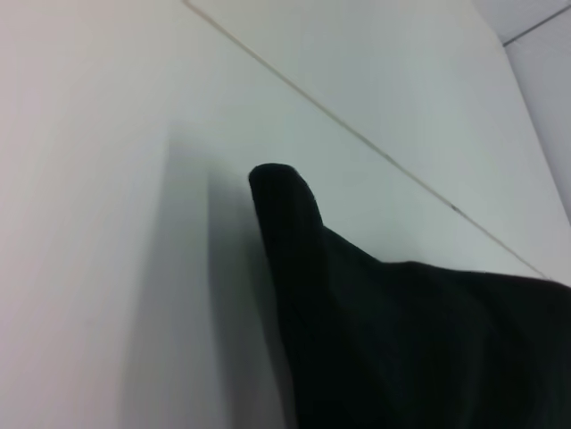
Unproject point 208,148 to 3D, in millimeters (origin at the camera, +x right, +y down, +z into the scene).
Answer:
(-34, -33, 256)

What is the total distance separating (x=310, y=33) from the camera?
0.399m

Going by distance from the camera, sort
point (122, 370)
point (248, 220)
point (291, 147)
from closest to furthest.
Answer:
1. point (122, 370)
2. point (248, 220)
3. point (291, 147)

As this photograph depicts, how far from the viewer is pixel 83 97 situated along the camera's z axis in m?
0.210

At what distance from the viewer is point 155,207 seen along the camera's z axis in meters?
0.215

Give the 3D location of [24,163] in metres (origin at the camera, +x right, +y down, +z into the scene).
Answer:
(-0.083, -0.018, 0.179)

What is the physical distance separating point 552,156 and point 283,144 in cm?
76.9

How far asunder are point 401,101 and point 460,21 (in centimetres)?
42.5

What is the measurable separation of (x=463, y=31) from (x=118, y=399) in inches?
31.53

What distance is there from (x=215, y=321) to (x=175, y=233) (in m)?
0.038

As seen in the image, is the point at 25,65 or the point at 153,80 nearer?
the point at 25,65

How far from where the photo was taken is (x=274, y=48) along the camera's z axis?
1.139ft

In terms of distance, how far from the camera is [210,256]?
22.7cm

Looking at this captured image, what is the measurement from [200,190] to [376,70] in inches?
11.30

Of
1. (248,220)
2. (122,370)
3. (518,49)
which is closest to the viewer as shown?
(122,370)

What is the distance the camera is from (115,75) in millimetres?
229

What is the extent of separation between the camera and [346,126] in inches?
15.09

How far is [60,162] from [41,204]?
0.019 m

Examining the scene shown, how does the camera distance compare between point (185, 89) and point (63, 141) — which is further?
point (185, 89)

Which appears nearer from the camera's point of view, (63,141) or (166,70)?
(63,141)

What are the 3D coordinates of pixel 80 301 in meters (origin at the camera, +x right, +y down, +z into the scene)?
(-0.063, 0.027, 0.175)

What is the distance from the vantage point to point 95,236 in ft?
0.618

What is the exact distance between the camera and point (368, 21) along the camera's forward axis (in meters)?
0.508
